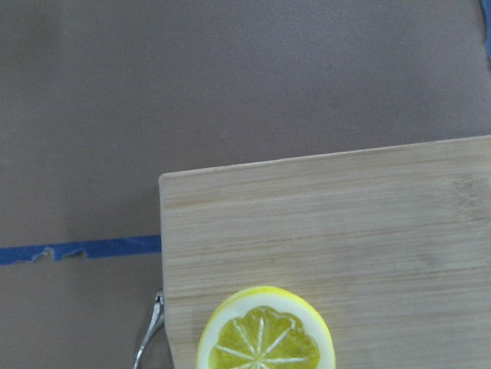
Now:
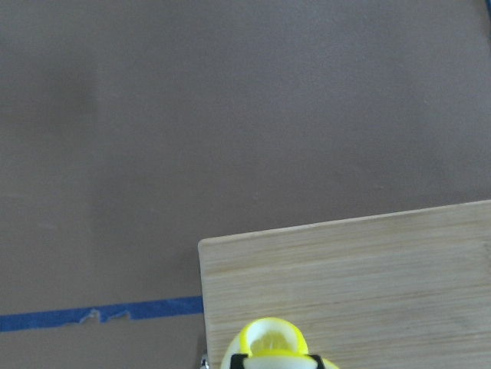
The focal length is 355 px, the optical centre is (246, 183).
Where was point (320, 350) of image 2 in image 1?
[280, 286]
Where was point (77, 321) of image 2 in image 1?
[30, 259]
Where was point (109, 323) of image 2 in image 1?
[63, 261]
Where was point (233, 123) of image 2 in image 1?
[203, 60]
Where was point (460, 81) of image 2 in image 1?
[438, 23]
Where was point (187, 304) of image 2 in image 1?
[147, 243]
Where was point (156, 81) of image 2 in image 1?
[125, 16]
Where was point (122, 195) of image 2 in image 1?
[83, 131]
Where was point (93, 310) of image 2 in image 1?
[46, 247]
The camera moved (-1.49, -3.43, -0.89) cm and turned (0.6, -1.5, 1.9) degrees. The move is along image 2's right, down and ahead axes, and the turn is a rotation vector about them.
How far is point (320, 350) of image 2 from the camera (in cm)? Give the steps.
Match in image 1: (280, 286)
Lens distortion: small
With the camera's turn undone = (280, 286) rotated by (-0.6, 1.5, -1.9) degrees = (293, 289)
Shift in y = 289 - 350 = -61 px
Pixels from centre = 289 - 183 = 106 px
Depth = (focal length * move down - pixels from centre * move ahead) / shift = (355 * (-3.43) - 106 * (-0.89)) / (-61) = (-1217.65 - (-94.34)) / (-61) = -1123.31 / (-61) = 18.4 cm
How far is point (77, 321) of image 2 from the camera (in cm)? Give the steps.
Match in image 1: (30, 259)
Lens distortion: small
With the camera's turn undone = (30, 259) rotated by (-0.6, 1.5, -1.9) degrees = (45, 269)
Shift in y = 269 - 321 = -52 px
Pixels from centre = 269 - 183 = 86 px
Depth = (focal length * move down - pixels from centre * move ahead) / shift = (355 * (-3.43) - 86 * (-0.89)) / (-52) = (-1217.65 - (-76.54)) / (-52) = -1141.11 / (-52) = 21.9 cm
